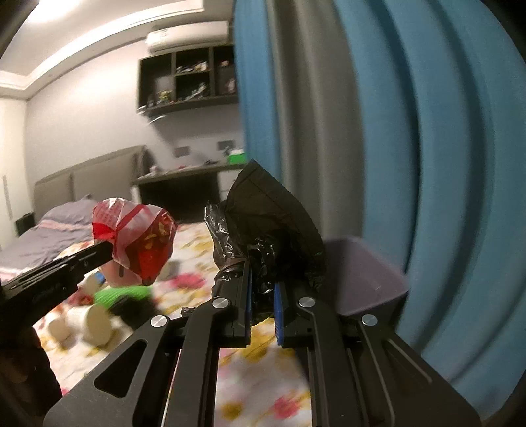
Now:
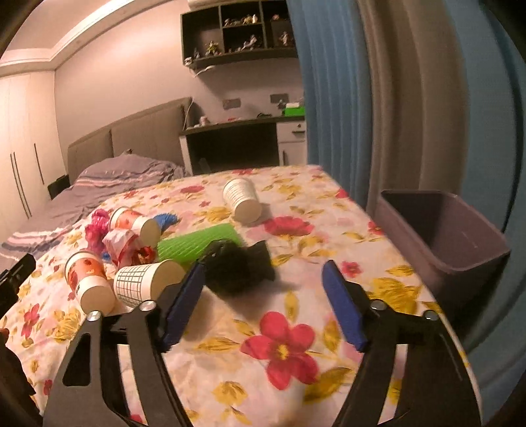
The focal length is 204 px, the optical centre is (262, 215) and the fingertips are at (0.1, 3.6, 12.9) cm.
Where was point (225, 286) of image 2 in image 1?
[130, 324]
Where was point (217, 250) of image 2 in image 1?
[121, 301]
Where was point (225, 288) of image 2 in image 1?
[131, 326]
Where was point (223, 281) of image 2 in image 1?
[128, 321]
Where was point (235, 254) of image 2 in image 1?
[132, 304]
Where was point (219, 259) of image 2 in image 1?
[122, 307]
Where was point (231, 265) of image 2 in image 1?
[132, 310]
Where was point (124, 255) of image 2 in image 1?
[75, 299]
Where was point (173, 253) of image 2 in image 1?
[103, 300]
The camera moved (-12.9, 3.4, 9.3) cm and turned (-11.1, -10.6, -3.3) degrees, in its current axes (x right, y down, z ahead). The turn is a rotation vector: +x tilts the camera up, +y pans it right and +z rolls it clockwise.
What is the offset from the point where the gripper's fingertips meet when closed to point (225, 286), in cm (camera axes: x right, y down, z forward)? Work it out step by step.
Same point in image 1: (130, 324)
Lens distortion: too large to triangulate
Estimated depth ≈ 21.0 cm
Right of the camera ≈ -4.0 cm
Down from the camera ≈ 7.8 cm
From the fingertips = (right, down, depth) − fingertips = (-4.0, 7.8, 21.0) − (0.1, 3.6, 12.9) = (-4.1, 4.2, 8.1) cm
If I closed now, would that point be between the fingertips? no
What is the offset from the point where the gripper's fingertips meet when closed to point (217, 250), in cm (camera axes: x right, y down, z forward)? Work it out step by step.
Same point in image 1: (121, 301)
Lens distortion: too large to triangulate
Estimated depth ≈ 20.4 cm
Right of the camera ≈ -4.6 cm
Down from the camera ≈ 3.7 cm
From the fingertips = (right, down, depth) − fingertips = (-4.6, 3.7, 20.4) − (0.1, 3.6, 12.9) = (-4.7, 0.1, 7.5) cm
If I closed now, would that point be between the fingertips? no
